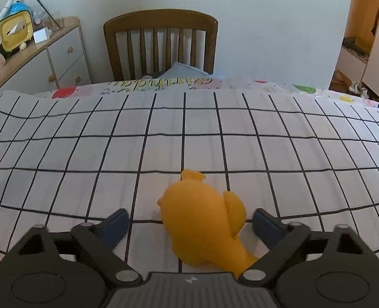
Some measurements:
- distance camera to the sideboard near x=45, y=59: 53.1 cm
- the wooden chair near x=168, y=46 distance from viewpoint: 80.6 cm
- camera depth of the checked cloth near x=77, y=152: 20.8 cm
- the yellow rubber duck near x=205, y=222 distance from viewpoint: 12.4 cm
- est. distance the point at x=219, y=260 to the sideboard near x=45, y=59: 72.9 cm
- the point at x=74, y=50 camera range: 72.4 cm
